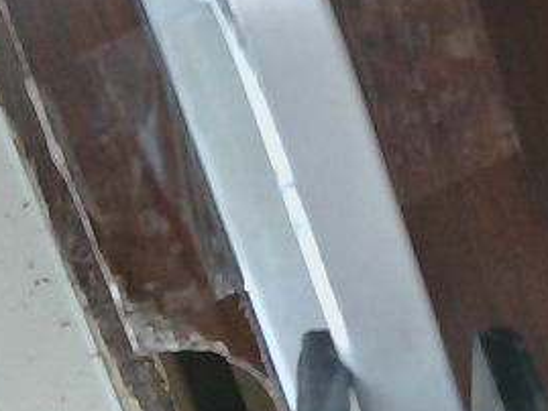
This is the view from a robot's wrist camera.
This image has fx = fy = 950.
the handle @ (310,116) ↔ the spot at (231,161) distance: 3.0 centimeters
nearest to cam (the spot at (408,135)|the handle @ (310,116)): the handle @ (310,116)
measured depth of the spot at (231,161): 15.9 centimeters
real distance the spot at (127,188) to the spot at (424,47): 9.4 centimeters
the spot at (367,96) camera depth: 22.3 centimeters
